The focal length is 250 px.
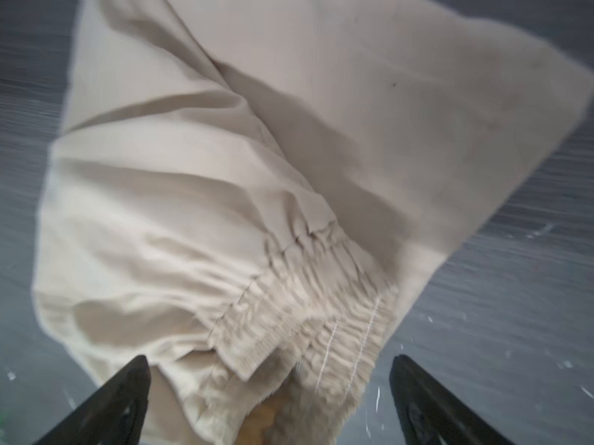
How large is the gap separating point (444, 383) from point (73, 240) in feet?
0.846

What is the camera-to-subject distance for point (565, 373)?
0.149 m

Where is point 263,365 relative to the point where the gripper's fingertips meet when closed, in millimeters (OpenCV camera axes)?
(-10, 24, 44)

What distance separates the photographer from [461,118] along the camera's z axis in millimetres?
139

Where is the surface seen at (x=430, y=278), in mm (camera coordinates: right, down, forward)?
(79, 31, 157)

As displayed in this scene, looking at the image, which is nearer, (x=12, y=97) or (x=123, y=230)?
(x=123, y=230)

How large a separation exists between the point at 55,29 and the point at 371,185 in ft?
0.892

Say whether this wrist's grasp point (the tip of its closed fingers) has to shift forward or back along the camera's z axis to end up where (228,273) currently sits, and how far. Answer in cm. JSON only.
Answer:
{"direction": "forward", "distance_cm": 3.8}

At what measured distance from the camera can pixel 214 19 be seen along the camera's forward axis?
15.2 centimetres

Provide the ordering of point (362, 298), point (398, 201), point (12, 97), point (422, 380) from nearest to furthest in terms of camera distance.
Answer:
point (422, 380) < point (362, 298) < point (398, 201) < point (12, 97)

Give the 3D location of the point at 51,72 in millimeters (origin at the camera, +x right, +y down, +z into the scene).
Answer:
(-208, -120, 194)

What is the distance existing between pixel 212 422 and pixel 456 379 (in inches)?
5.85

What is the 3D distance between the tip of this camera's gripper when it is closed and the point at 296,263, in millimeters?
47

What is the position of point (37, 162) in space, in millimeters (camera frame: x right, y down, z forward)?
(-244, -53, 215)

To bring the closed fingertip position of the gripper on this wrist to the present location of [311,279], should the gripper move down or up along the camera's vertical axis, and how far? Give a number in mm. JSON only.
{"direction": "up", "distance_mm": 23}

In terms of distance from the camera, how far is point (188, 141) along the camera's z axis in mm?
131

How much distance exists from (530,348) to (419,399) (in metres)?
0.118

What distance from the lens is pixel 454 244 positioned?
15.1cm

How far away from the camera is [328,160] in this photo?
0.155 metres

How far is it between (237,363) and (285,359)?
27mm

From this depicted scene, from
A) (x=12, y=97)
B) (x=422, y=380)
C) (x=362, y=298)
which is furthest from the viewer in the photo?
(x=12, y=97)

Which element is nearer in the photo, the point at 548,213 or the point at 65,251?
the point at 548,213

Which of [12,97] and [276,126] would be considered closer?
[276,126]

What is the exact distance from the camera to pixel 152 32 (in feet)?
0.497

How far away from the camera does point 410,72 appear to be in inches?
5.51

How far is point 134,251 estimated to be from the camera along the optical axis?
0.143 metres

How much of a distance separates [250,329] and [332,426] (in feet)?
0.215
